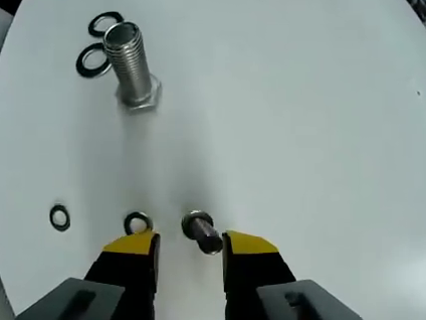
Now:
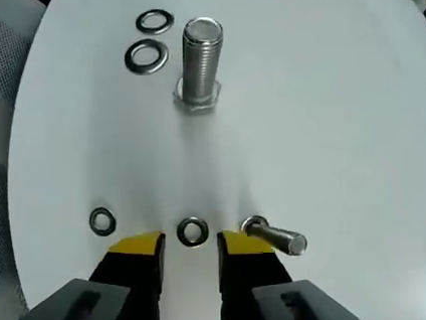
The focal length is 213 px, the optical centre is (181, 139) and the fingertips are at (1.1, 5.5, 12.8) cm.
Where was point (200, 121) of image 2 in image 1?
[140, 120]
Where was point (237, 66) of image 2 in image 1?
[194, 61]
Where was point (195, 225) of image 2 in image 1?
[140, 219]
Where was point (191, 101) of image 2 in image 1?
[131, 101]
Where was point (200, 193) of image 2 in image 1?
[146, 190]
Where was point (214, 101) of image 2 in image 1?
[154, 99]
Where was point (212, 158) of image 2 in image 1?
[155, 156]
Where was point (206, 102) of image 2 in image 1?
[144, 101]
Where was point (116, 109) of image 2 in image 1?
[67, 113]
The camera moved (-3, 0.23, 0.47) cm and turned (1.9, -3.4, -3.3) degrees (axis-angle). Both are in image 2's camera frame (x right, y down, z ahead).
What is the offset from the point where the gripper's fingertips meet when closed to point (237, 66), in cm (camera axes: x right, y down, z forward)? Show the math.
Match in image 1: (194, 61)
Lens distortion: too large to triangulate
Estimated depth ≈ 16.1 cm
Right of the camera ≈ 4.6 cm
Down from the camera ≈ -5.9 cm
Offset = (right, down, depth) - fingertips = (4.6, -5.9, 16.1) - (1.1, 5.5, 12.8) = (3.5, -11.4, 3.3) cm
Would closing now pinch that exact spot? no
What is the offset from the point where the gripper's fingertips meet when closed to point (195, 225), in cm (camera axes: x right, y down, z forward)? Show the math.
Match in image 1: (140, 219)
Lens distortion: too large to triangulate
Estimated depth ≈ 12.7 cm
Right of the camera ≈ 0.9 cm
Down from the camera ≈ 5.4 cm
Offset = (right, down, depth) - fingertips = (0.9, 5.4, 12.7) - (1.1, 5.5, 12.8) = (-0.2, -0.1, -0.1) cm
Would closing now pinch that exact spot? yes
